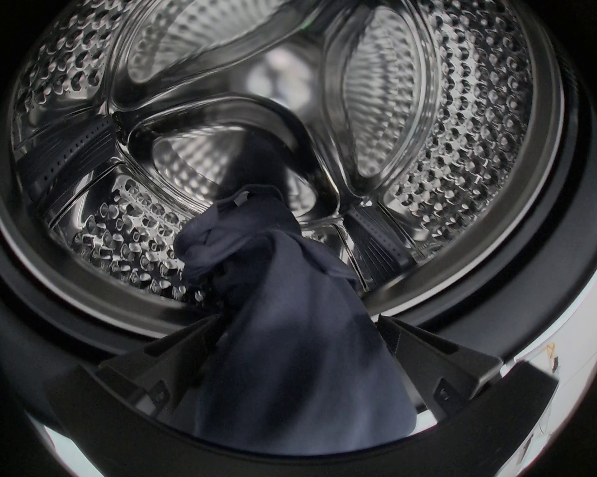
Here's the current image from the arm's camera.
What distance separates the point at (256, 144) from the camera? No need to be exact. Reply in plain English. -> Somewhere near 0.21 m.
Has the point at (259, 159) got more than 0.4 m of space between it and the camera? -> nope
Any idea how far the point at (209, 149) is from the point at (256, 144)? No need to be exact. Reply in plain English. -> Looks like 0.07 m.
